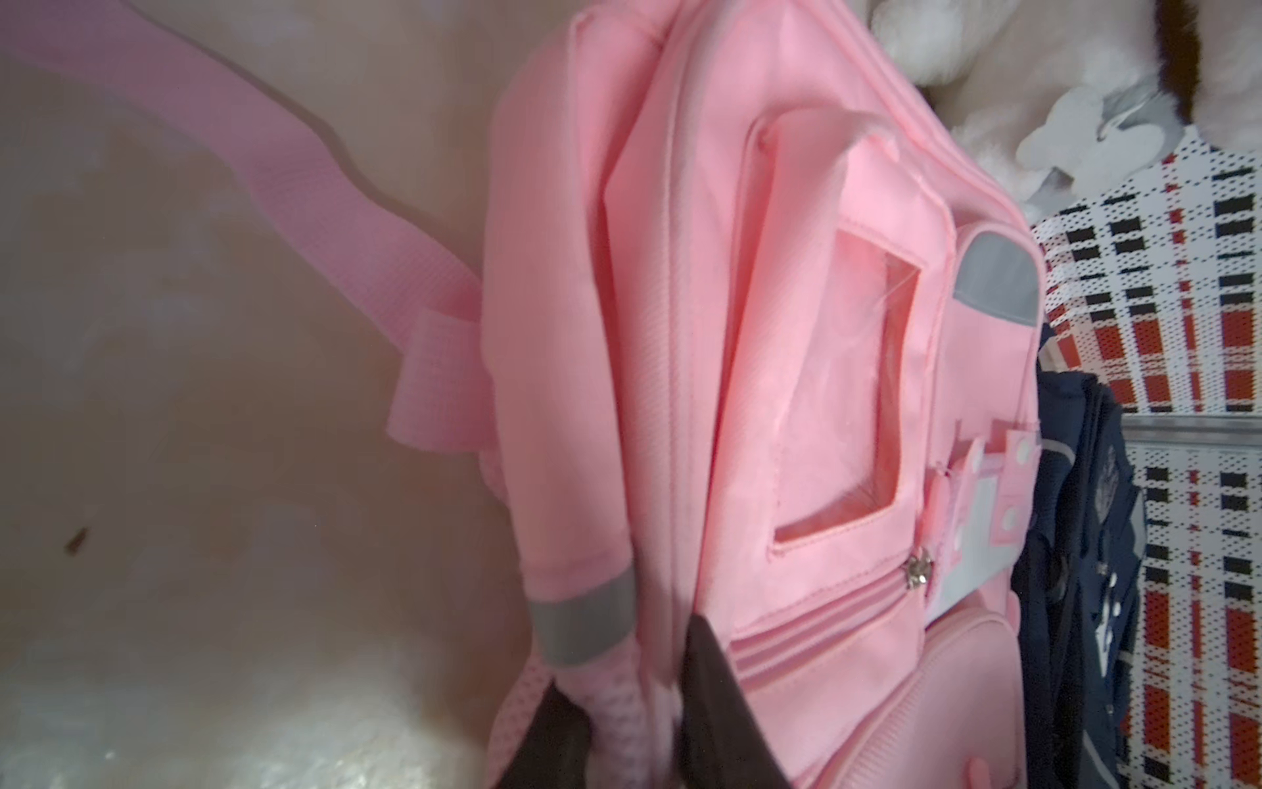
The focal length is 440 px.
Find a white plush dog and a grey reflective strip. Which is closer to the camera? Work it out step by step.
White plush dog: at (1036, 75), depth: about 22.9 cm
Grey reflective strip: at (580, 626), depth: about 6.7 cm
Depths: 6.7 < 22.9
Closer to the camera: grey reflective strip
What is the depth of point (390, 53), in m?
0.113
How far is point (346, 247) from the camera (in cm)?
10.6
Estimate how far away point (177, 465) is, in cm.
8.8
